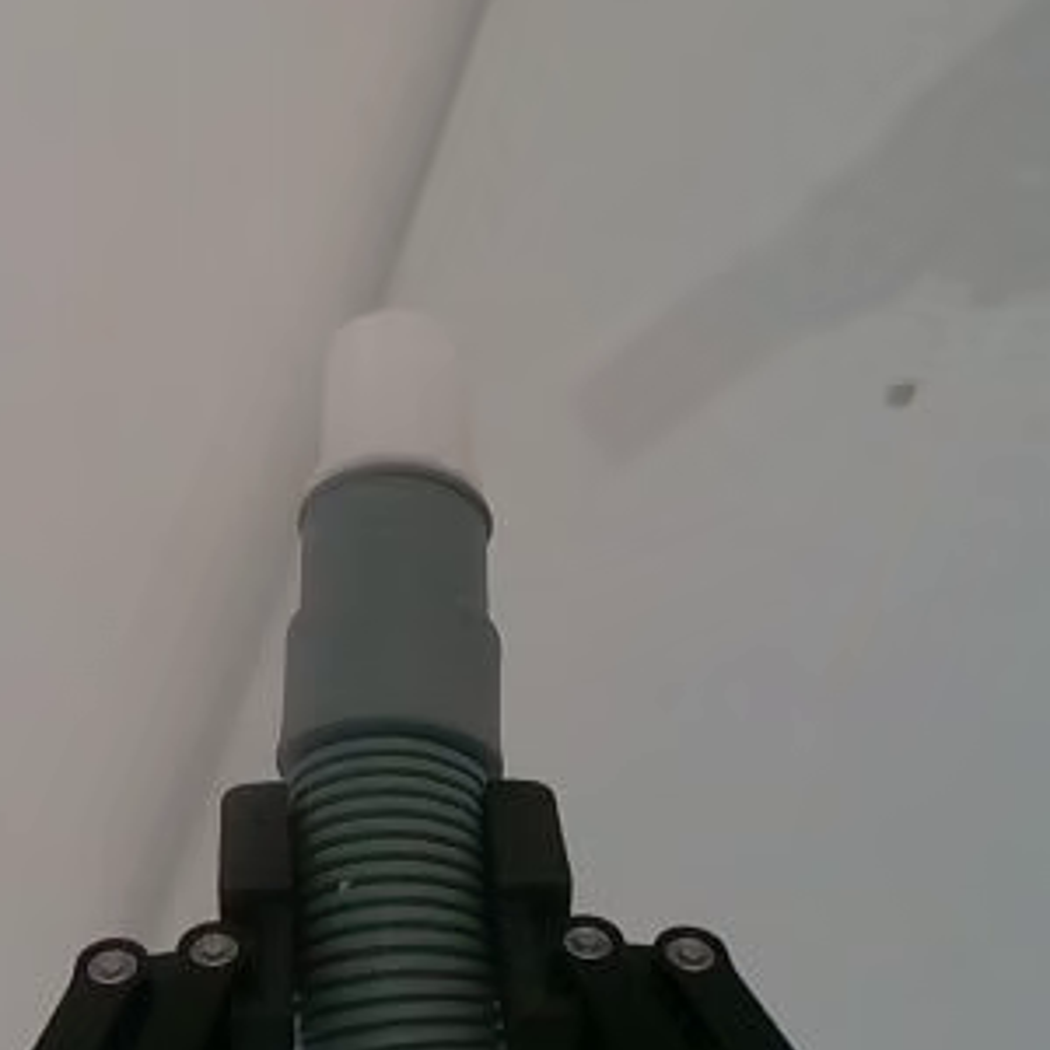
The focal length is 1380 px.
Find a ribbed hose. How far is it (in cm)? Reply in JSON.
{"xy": [400, 988], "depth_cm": 14.7}
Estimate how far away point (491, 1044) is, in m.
0.144
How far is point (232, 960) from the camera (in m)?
0.146
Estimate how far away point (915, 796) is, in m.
0.234
